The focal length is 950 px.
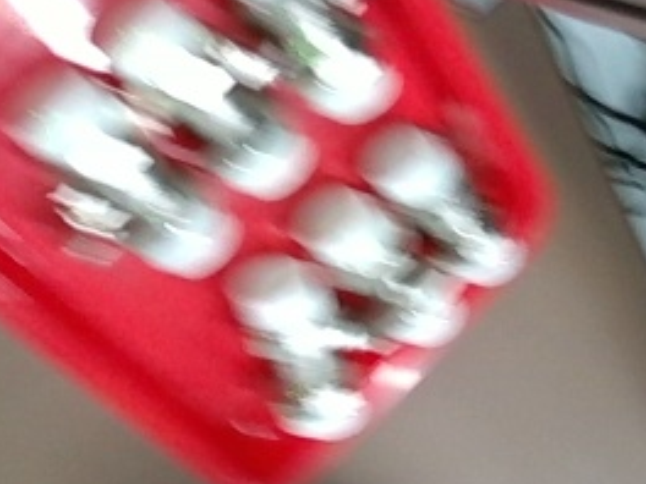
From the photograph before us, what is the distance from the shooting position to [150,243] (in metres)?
0.450

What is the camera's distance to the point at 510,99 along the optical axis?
1.819ft

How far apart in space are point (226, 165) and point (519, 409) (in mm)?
324

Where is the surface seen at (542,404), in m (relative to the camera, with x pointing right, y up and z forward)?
(0.158, -0.116, 0.685)

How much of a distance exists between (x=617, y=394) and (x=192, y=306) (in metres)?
0.373

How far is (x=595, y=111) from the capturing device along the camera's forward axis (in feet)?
1.949

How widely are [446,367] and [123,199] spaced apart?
0.277 metres

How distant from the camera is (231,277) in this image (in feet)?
1.672

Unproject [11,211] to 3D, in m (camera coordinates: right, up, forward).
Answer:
(-0.143, 0.014, 0.437)

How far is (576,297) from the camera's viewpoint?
0.656m

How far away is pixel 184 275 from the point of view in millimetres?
496

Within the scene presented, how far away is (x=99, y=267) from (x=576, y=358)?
1.205 feet

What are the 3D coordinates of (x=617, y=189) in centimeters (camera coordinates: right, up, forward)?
(19.8, 3.6, 63.2)

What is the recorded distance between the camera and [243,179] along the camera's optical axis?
46.5cm

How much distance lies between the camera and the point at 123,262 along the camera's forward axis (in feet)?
1.563

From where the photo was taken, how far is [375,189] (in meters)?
0.525

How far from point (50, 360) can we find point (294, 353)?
125 millimetres
